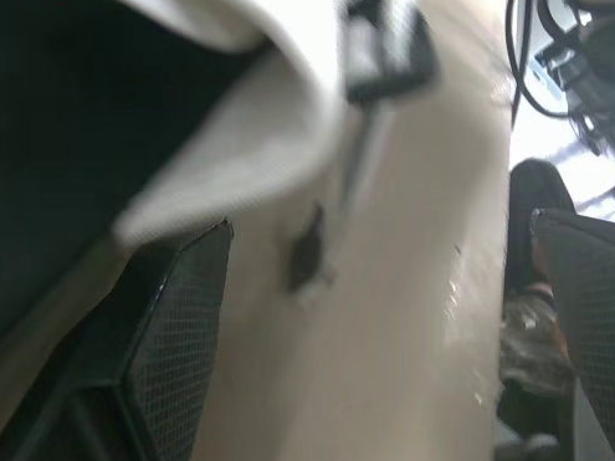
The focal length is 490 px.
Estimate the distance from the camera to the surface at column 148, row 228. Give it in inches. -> 3.4 inches
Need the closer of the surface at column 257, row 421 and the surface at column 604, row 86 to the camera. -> the surface at column 257, row 421
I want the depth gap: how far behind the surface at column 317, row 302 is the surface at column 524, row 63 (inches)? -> 8.2 inches
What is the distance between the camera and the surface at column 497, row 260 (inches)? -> 8.8 inches
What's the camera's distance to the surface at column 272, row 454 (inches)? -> 4.3 inches
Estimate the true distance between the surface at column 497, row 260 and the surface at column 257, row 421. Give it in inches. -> 6.0 inches
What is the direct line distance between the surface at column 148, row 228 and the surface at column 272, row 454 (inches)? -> 2.3 inches
